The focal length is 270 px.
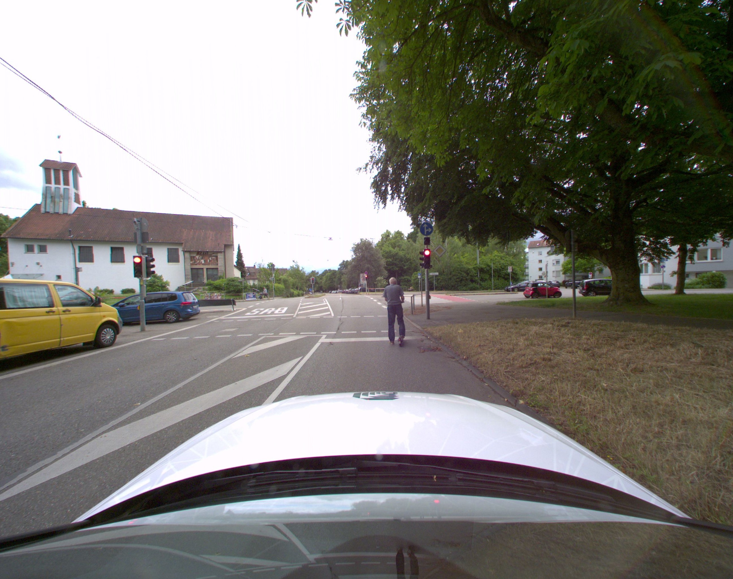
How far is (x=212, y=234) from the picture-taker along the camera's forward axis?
4569cm

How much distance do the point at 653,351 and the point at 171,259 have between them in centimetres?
5175

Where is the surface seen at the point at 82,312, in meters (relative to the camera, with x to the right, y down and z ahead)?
(-7.71, 0.65, 7.32)

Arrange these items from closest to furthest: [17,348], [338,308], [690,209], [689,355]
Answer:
[689,355], [17,348], [690,209], [338,308]

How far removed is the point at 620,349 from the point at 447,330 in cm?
379

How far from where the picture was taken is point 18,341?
19.1ft

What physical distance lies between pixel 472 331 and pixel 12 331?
10.3 meters

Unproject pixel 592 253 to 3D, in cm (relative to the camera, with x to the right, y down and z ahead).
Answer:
(1007, -154, 1251)

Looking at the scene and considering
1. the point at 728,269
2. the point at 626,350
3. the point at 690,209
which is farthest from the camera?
the point at 728,269

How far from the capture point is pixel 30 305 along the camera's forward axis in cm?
623

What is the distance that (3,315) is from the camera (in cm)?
562

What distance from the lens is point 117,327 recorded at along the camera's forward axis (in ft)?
27.9

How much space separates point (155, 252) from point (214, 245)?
314 inches

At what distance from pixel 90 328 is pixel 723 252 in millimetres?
50630

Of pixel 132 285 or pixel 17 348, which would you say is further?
pixel 132 285

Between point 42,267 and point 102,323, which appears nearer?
point 102,323

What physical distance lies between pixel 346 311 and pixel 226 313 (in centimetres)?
784

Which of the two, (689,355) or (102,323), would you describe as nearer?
(689,355)

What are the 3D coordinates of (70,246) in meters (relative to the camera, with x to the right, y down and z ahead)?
(-40.49, -5.52, 36.87)

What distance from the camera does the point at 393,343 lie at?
7.38 m

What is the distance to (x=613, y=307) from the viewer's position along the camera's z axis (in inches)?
441

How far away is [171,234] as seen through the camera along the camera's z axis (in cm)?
4280

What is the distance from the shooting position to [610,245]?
13.3m
